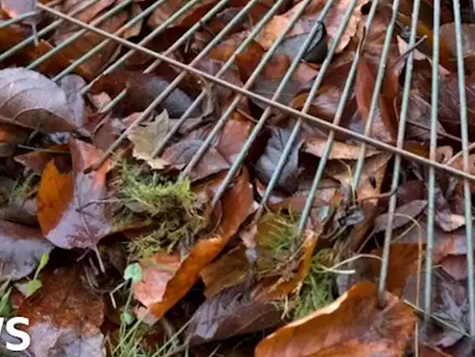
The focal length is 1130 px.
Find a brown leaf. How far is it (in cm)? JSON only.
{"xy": [196, 255], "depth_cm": 57.2}
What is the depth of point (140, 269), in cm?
59.2
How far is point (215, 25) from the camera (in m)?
0.68
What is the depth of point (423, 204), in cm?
59.5
